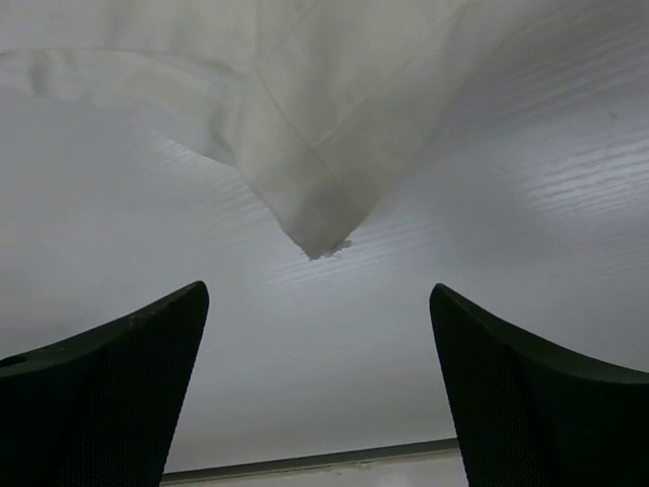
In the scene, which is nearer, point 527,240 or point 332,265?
point 527,240

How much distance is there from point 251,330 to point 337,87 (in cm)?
17.3

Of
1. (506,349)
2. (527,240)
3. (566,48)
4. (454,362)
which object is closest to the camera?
(506,349)

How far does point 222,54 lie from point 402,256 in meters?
0.145

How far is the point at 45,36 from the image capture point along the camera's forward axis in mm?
209

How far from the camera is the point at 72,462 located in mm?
74

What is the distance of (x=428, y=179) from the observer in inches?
8.33

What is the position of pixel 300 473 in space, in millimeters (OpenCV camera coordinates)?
(-28, 196, 333)

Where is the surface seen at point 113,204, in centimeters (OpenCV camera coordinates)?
(-14.2, -2.3, 25.4)

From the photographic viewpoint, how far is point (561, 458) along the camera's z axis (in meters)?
0.065

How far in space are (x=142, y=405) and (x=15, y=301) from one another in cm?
29.4

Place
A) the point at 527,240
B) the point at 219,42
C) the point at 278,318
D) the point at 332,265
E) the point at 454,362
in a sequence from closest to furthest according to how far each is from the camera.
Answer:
the point at 454,362 < the point at 219,42 < the point at 527,240 < the point at 332,265 < the point at 278,318

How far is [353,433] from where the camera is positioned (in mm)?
310

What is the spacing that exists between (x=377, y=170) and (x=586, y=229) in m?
0.114

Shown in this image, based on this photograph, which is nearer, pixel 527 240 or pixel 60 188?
pixel 527 240

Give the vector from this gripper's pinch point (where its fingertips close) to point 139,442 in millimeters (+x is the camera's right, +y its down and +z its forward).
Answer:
(-42, 31, -51)

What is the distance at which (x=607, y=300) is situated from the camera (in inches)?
8.79

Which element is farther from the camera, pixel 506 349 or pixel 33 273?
pixel 33 273

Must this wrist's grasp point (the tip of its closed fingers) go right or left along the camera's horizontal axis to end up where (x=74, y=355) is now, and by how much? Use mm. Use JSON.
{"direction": "left", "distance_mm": 47}

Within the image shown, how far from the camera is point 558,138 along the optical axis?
0.192 meters

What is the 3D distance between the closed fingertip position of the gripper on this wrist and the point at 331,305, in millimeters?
113

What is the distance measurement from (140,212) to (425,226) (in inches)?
6.99

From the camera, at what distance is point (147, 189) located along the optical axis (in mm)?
244

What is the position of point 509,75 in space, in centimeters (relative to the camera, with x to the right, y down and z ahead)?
(8.2, -7.7, 18.3)

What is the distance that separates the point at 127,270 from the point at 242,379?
4.62 inches

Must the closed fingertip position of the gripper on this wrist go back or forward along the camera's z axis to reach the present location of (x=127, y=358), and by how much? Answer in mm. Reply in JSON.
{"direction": "back", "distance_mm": 57}

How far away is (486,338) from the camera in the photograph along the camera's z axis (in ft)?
0.309
